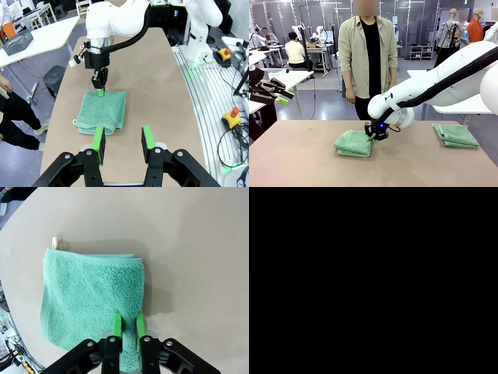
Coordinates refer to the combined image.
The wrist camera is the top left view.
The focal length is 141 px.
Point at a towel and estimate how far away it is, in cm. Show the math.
Position in the image: (102, 111)
Opposite edges: (79, 111), (124, 113)
Apparent size = sqrt((124 - 79)^2 + (113 - 111)^2) = 45 px
True size ≈ 17.7 cm
Depth = focal length * true size / apparent size = 141 * 17.7 / 45 = 55.5 cm
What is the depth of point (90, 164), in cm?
9.0
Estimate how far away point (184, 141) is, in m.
0.434
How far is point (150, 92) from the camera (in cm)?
56.9
